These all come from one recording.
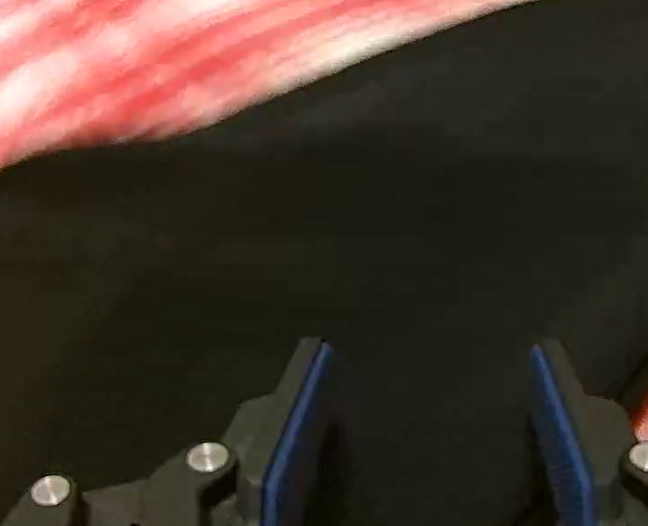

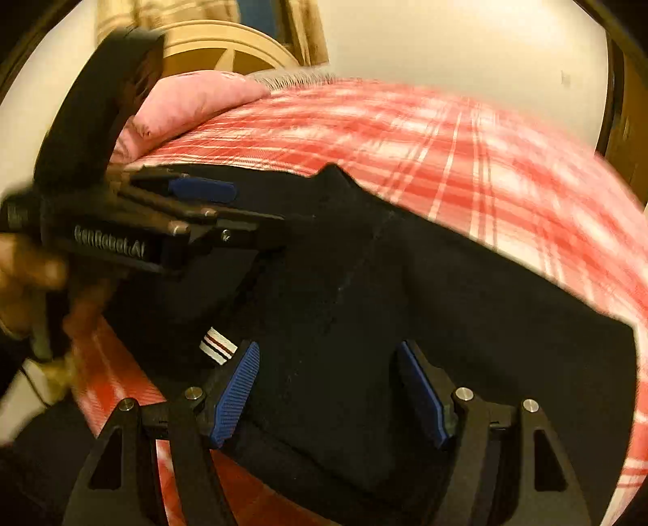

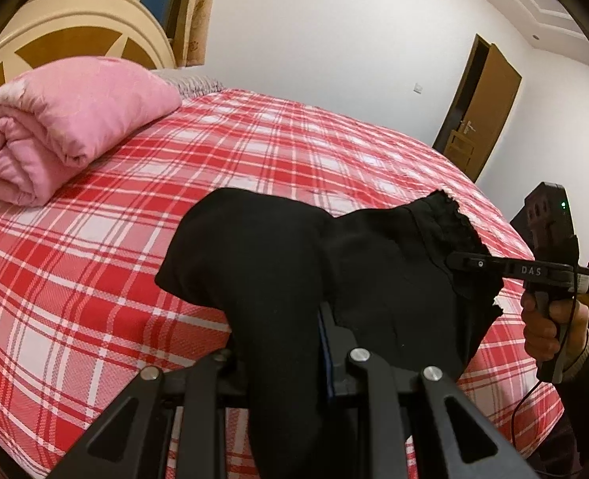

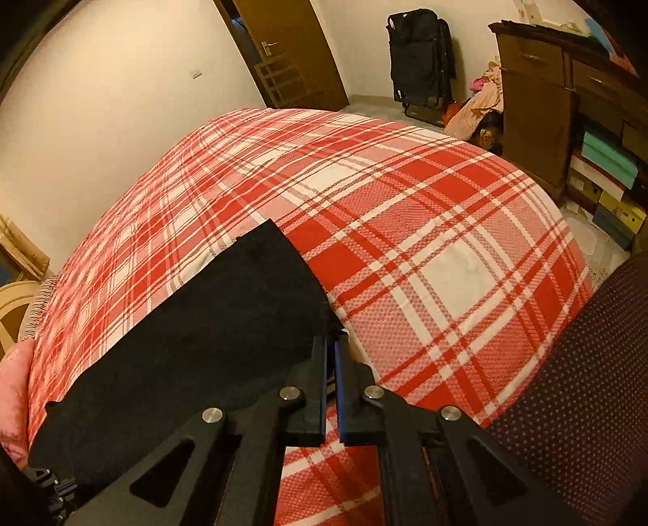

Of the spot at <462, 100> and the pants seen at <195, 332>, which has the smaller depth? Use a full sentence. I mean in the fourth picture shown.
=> The nearer to the camera, of the spot at <462, 100> and the pants seen at <195, 332>, is the pants seen at <195, 332>.
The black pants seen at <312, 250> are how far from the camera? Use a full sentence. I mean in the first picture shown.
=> The camera's distance to the black pants seen at <312, 250> comes out to 16.8 cm.
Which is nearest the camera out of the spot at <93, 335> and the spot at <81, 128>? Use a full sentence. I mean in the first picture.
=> Of the spot at <81, 128> and the spot at <93, 335>, the one nearer the lens is the spot at <93, 335>.
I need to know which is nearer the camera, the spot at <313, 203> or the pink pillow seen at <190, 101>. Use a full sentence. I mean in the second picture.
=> Between the spot at <313, 203> and the pink pillow seen at <190, 101>, the one closer to the camera is the spot at <313, 203>.
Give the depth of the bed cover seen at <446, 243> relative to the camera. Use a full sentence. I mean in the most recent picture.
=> From the lens, the bed cover seen at <446, 243> is about 16.3 cm away.
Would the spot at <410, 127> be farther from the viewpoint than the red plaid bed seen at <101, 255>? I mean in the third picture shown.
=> yes
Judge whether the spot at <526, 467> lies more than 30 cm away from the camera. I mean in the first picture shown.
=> no
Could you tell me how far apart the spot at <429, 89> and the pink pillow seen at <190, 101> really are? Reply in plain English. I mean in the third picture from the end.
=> Straight-line distance, the spot at <429, 89> to the pink pillow seen at <190, 101>: 106.3 cm.
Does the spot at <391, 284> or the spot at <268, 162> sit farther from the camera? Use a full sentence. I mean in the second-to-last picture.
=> Between the spot at <391, 284> and the spot at <268, 162>, the object deeper in the scene is the spot at <268, 162>.
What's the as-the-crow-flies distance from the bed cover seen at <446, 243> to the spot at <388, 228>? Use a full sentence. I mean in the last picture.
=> The spot at <388, 228> lies at a distance from the bed cover seen at <446, 243> of about 4.6 cm.
